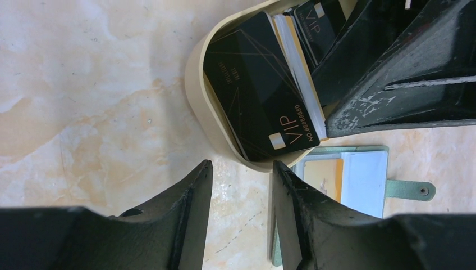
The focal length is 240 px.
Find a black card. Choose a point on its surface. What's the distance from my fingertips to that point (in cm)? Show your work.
Where the fingertips would meet: pixel (242, 166), depth ≈ 14.9 cm
Black card: pixel (245, 66), depth ≈ 15.5 cm
Forward = object depth - fingertip depth = 15.5 - 14.9 = 0.6 cm
Right of the fingertips ≈ 0.2 cm
Down from the fingertips ≈ -6.3 cm
Total distance = sqrt(forward^2 + right^2 + down^2) = sqrt(0.6^2 + 0.2^2 + (-6.3)^2) = 6.3 cm
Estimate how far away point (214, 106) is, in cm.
16.9
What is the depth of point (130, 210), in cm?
7.6
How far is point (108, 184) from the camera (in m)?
0.153
